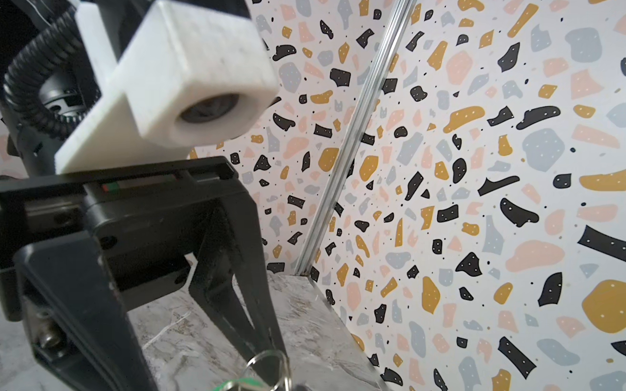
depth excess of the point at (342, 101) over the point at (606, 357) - 42.6 cm
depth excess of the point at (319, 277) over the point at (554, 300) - 43.2 cm
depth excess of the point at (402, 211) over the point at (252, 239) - 55.7 cm
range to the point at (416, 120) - 72.4 cm
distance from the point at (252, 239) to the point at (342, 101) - 73.4 cm
